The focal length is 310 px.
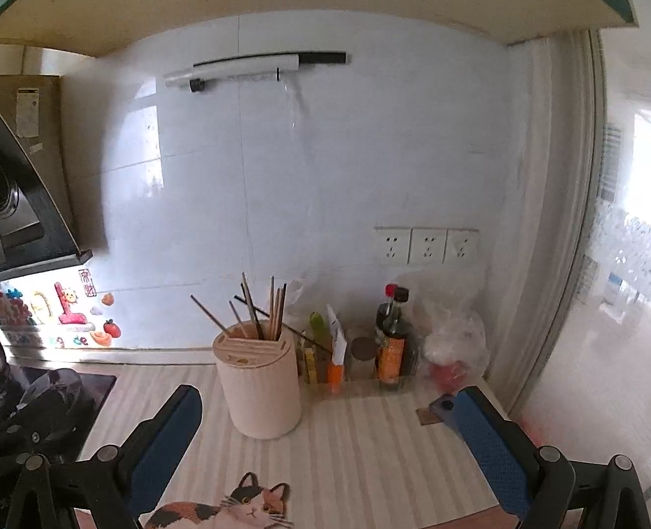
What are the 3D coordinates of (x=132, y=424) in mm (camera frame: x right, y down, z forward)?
(-447, 351, 529)

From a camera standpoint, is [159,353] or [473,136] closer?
[473,136]

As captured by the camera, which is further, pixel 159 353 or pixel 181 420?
pixel 159 353

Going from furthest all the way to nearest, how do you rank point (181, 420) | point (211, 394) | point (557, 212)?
point (211, 394) → point (557, 212) → point (181, 420)

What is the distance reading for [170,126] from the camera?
51.6 centimetres

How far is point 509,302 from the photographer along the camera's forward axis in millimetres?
620

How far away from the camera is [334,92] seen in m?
0.525

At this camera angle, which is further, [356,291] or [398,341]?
[356,291]

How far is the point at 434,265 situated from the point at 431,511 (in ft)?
1.730

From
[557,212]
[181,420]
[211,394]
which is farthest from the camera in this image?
[211,394]

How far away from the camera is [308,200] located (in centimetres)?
61.0

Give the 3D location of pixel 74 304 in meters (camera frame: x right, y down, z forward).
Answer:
(-0.703, 0.086, 0.641)

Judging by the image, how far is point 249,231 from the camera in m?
0.625

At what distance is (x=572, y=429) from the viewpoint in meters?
0.446

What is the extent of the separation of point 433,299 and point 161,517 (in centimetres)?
75.7

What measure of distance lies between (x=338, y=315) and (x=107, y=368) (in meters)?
0.691

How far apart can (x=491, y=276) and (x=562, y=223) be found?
24.5 cm

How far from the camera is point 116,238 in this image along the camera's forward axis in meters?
0.594

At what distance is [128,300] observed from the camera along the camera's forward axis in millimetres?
659

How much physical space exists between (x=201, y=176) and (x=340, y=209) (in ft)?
0.965

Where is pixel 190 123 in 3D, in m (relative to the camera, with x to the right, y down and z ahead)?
(-0.263, -0.286, 0.520)

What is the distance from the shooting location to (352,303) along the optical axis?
714mm

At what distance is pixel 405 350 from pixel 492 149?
49.8cm
